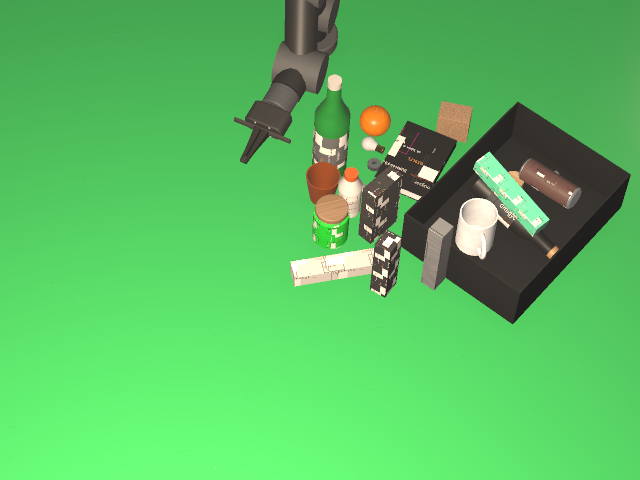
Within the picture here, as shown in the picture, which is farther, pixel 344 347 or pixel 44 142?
pixel 44 142

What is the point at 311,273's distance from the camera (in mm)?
3877

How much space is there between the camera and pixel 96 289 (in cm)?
387.5

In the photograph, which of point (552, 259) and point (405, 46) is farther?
point (405, 46)

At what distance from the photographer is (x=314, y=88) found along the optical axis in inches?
156.65

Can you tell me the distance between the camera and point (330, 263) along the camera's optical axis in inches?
153.25

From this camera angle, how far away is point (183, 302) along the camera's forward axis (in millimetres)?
3865

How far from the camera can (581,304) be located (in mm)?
3899

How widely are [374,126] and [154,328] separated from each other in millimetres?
683

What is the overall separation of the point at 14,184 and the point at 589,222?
1238 mm

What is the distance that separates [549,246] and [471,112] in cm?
36.6

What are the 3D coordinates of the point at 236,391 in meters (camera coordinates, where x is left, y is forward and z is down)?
(0.169, 3.749, 0.306)

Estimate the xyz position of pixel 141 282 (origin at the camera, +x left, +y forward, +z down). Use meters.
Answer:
(0.375, 3.889, 0.089)

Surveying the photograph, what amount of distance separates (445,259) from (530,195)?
31.9 cm

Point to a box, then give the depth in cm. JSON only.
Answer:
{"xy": [454, 121], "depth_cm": 407.6}

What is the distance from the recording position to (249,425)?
3.707 m

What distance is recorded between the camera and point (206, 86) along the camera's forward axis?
4192mm

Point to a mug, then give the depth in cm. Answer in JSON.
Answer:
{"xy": [476, 227], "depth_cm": 399.2}

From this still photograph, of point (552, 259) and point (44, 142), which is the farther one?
point (44, 142)
